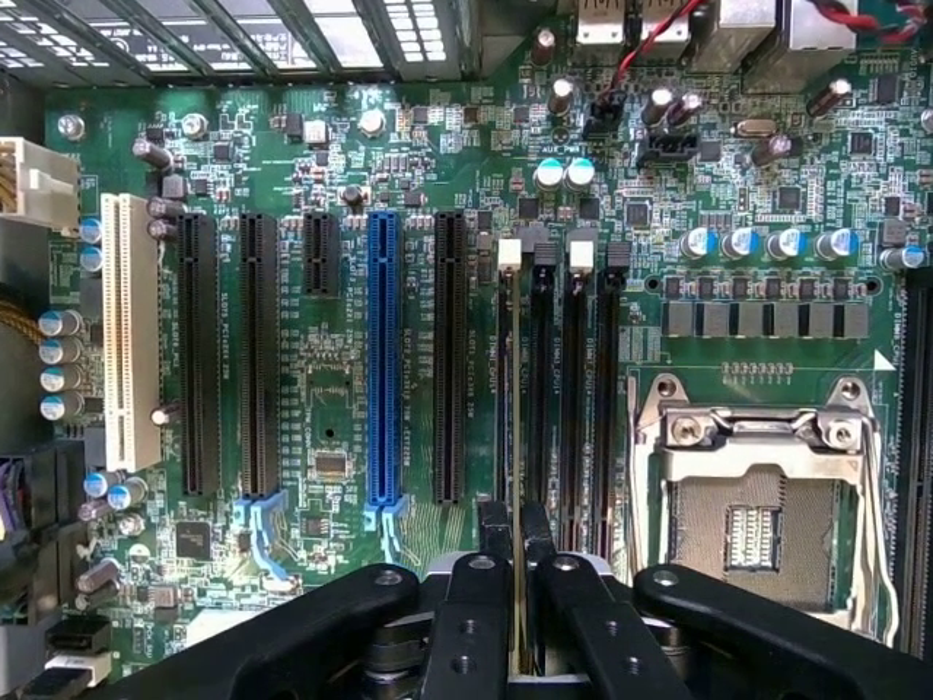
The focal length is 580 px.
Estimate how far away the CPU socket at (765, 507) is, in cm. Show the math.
True span ≈ 7.5 cm
Endpoints: (630, 504), (881, 510)
Apparent span = √((881 − 630)² + (510 − 504)²) = 251 px
Distance = focal length × true span / apparent span = 580 × 7.5 / 251 = 17.3 cm
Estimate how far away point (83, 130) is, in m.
0.186
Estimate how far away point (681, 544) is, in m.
0.179
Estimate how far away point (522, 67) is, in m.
0.177
